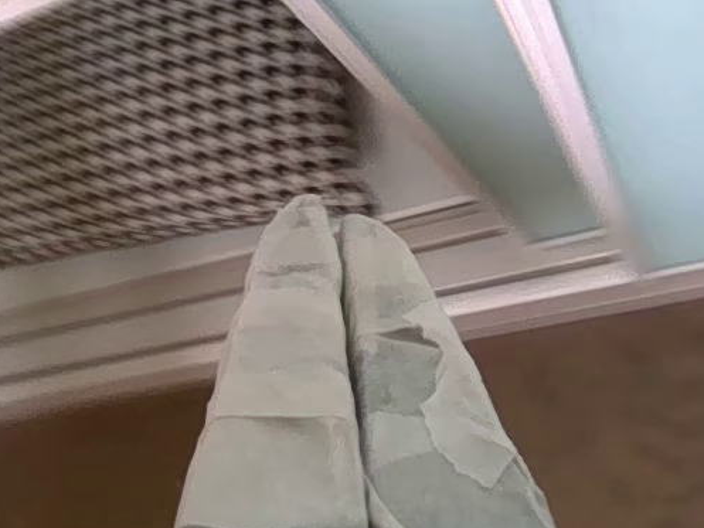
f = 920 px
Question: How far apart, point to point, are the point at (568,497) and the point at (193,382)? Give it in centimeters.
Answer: 37.7 cm

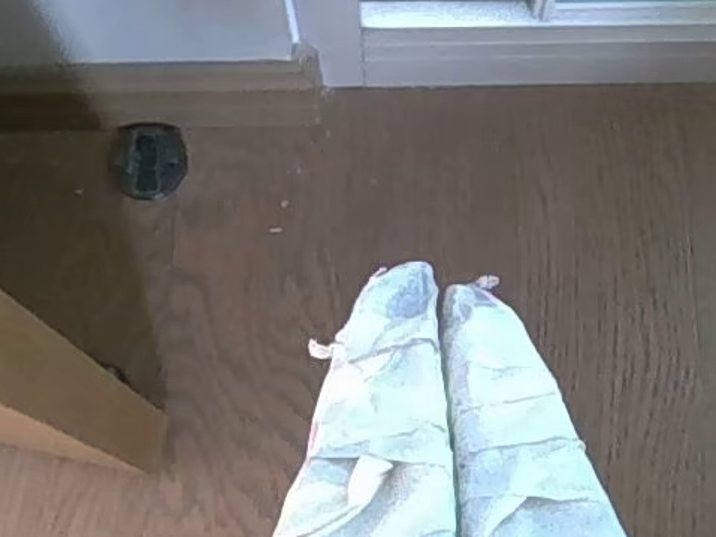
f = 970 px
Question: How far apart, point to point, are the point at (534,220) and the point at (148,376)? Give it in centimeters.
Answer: 31.3 cm

